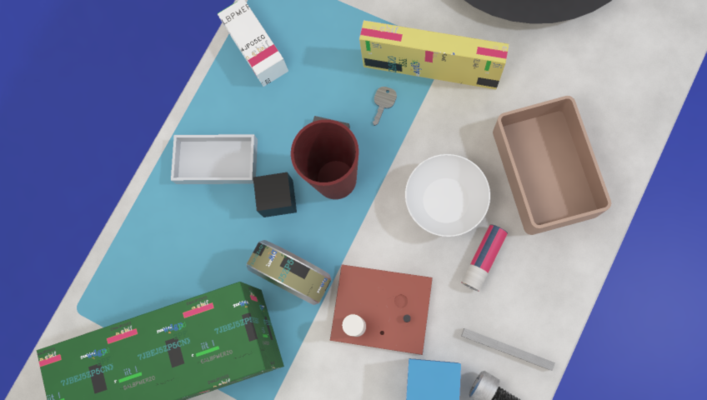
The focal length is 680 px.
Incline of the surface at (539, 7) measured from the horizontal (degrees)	14°
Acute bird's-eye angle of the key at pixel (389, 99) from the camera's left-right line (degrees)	69°
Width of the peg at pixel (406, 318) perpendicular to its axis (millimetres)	8 millimeters
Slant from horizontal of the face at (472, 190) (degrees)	49°
